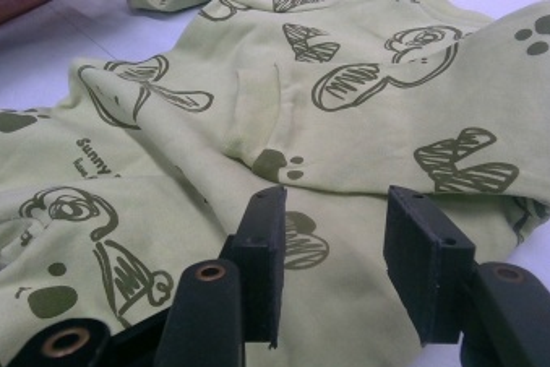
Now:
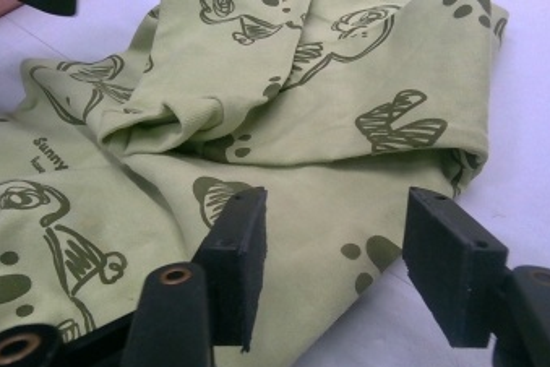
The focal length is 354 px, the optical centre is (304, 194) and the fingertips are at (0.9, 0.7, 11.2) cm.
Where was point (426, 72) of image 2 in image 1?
[495, 110]
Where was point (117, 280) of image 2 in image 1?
[164, 302]
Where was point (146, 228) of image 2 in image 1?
[194, 247]
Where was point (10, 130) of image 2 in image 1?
[53, 128]
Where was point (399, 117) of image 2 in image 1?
[465, 157]
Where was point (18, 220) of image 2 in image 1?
[69, 231]
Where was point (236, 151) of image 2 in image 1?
[288, 173]
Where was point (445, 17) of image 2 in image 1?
[517, 52]
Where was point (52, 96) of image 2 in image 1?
[96, 95]
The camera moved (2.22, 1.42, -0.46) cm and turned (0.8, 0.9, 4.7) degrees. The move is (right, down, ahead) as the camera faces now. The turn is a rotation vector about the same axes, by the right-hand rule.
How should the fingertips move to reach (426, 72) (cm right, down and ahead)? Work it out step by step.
Same point in image 1: (495, 110)
Lens distortion: small
Without the rotation = (495, 110) rotated by (-0.8, -0.9, -4.7) degrees = (480, 101)
Parallax in x = 480 - 426 = 54 px
Pixels from centre = 480 - 304 = 176 px
Depth = (focal length · move right - pixels from centre · move ahead) / parallax = (354 · 2.22 - 176 · (-0.46)) / 54 = (785.88 - (-80.96)) / 54 = 866.84 / 54 = 16.1 cm
Right of the camera = (x - centre x) · depth / focal length = (426 - 304) · 16.1 / 354 = 5.5 cm
Down from the camera = (y - centre y) · depth / focal length = (72 - 194) · 16.1 / 354 = -5.5 cm
Offset = (right, down, depth) - fingertips = (5.5, -5.5, 16.1) - (0.9, 0.7, 11.2) = (4.6, -6.2, 4.9) cm
Would closing now pinch that exact spot? no
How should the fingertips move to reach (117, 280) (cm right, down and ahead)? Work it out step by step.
Same point in image 1: (164, 302)
Lens distortion: small
Without the rotation = (164, 302) rotated by (-0.8, -0.9, -4.7) degrees = (167, 320)
Parallax in x = 167 - 117 = 50 px
Pixels from centre = 167 - 304 = -137 px
Depth = (focal length · move right - pixels from centre · move ahead) / parallax = (354 · 2.22 - (-137) · (-0.46)) / 50 = (785.88 - 63.02) / 50 = 722.86 / 50 = 14.5 cm
Right of the camera = (x - centre x) · depth / focal length = (117 - 304) · 14.5 / 354 = -7.7 cm
Down from the camera = (y - centre y) · depth / focal length = (280 - 194) · 14.5 / 354 = 3.5 cm
Offset = (right, down, depth) - fingertips = (-7.7, 3.5, 14.5) - (0.9, 0.7, 11.2) = (-8.6, 2.8, 3.3) cm
Would closing now pinch that exact spot? no
